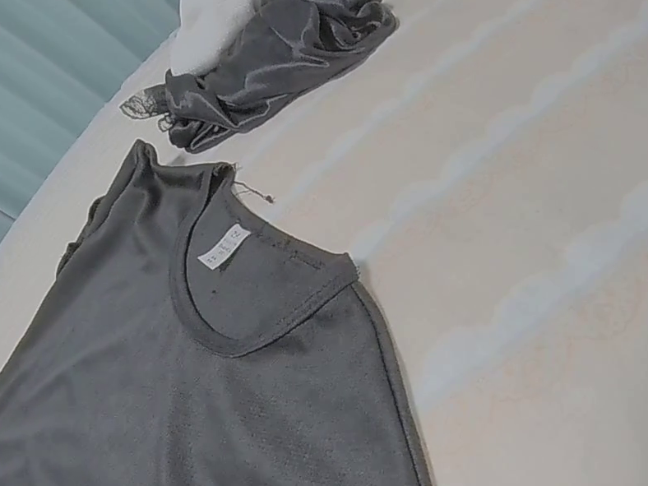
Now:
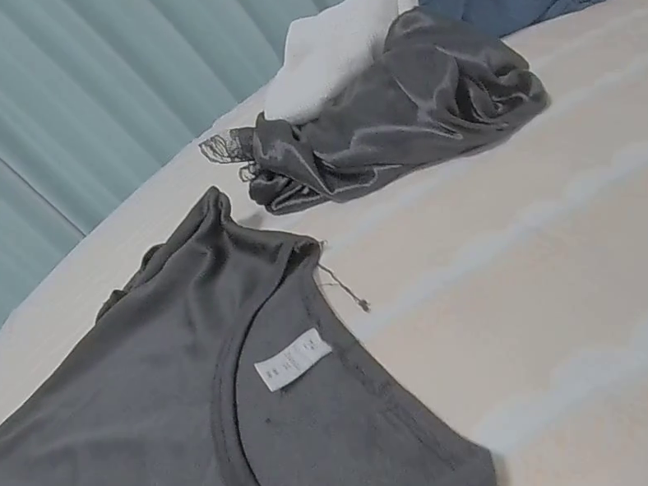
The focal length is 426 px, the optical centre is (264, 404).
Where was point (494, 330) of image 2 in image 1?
[354, 190]
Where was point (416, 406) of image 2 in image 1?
[308, 248]
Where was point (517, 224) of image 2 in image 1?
[369, 119]
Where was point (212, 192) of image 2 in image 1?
[138, 145]
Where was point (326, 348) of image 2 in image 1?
[246, 233]
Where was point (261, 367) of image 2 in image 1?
[203, 258]
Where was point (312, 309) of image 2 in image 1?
[233, 212]
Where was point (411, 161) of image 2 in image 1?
[294, 90]
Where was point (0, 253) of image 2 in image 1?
out of view
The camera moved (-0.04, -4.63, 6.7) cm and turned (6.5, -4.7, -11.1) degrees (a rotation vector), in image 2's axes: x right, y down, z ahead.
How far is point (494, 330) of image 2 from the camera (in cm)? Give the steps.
In image 1: (354, 190)
Lens distortion: too large to triangulate
Depth by eye ≈ 13.4 cm
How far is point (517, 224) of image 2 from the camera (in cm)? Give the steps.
In image 1: (369, 119)
Lens distortion: too large to triangulate
Depth by eye ≈ 15.5 cm
